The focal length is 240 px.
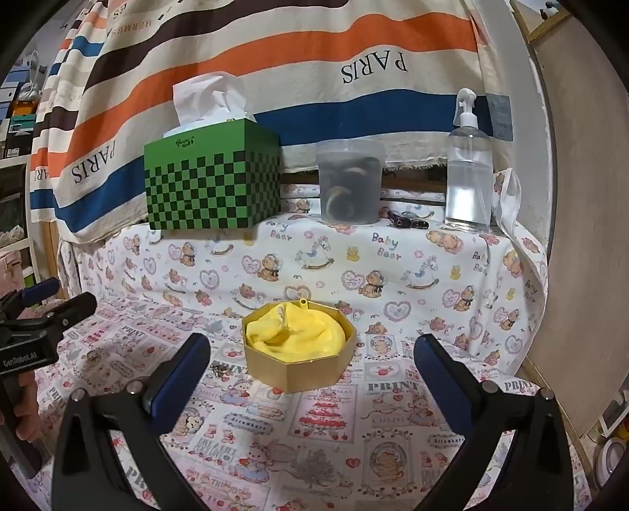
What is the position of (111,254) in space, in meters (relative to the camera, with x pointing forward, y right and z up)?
(0.360, -0.406, 0.022)

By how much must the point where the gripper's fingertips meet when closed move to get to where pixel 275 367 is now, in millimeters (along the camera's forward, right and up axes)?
(75, -35, -57)

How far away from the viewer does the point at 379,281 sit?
28.6cm

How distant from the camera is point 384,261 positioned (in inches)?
10.69

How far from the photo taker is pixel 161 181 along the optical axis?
26.8cm

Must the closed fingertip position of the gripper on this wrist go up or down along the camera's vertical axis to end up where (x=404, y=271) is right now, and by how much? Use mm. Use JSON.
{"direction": "up", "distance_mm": 30}

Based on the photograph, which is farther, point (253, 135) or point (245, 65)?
point (245, 65)

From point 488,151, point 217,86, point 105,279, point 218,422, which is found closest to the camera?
point 218,422

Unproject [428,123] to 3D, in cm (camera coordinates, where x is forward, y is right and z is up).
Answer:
(27.2, 16.6, 20.3)

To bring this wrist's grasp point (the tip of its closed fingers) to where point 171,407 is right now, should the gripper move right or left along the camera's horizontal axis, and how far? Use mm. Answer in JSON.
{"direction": "left", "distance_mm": 50}

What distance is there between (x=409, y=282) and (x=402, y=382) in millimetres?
118

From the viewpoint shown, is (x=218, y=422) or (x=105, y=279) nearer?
(x=218, y=422)

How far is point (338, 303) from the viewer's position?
0.998ft

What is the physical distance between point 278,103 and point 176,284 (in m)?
0.331

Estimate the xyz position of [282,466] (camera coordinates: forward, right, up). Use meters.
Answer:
(0.130, -0.022, -0.147)

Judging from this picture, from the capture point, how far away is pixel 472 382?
6.1 centimetres

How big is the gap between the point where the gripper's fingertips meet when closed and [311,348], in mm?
137

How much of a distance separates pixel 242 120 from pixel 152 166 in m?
0.152

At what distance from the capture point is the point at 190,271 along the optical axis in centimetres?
33.0

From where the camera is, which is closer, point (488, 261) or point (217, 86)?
point (488, 261)

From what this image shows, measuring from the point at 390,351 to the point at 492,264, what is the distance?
16.6 cm

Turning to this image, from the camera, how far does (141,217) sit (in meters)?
0.354

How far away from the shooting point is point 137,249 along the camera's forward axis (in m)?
0.343

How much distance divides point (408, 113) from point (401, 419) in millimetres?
362

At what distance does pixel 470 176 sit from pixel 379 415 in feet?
1.015

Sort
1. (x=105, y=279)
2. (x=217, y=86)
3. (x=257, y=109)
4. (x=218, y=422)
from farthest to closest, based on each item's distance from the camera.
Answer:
(x=105, y=279), (x=257, y=109), (x=217, y=86), (x=218, y=422)

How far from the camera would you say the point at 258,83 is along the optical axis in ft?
0.969
